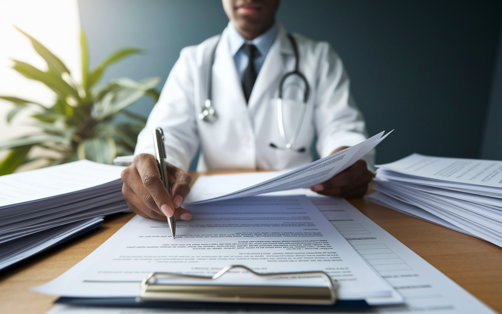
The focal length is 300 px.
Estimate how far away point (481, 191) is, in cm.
32.4
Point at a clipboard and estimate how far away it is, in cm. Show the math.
Pixel: (230, 295)
Endpoints: (55, 302), (363, 300)
Span in the image = √((363 - 55)² + (302 - 300)²) = 308 px
Real span ≈ 22.5 cm
Depth = focal length × real span / span in the image = 300 × 22.5 / 308 = 21.9 cm
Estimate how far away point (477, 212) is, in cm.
32.9
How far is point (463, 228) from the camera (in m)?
0.340
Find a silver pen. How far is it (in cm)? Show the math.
Pixel: (163, 170)
Endpoints: (157, 128), (173, 237)
Span in the image = √((173 - 157)² + (237 - 128)²) = 110 px
Real span ≈ 13.6 cm
Depth = focal length × real span / span in the image = 300 × 13.6 / 110 = 37.1 cm
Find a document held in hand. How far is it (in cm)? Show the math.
Pixel: (300, 174)
Endpoints: (186, 202), (390, 132)
Span in the image = √((390 - 186)² + (202 - 132)²) = 216 px
Real span ≈ 24.2 cm
Depth = focal length × real span / span in the image = 300 × 24.2 / 216 = 33.6 cm
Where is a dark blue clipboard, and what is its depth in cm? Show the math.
Pixel: (212, 304)
Endpoints: (54, 302), (370, 307)
Span in the image = √((370 - 54)² + (307 - 302)²) = 316 px
Real span ≈ 23.0 cm
Depth = focal length × real span / span in the image = 300 × 23.0 / 316 = 21.8 cm
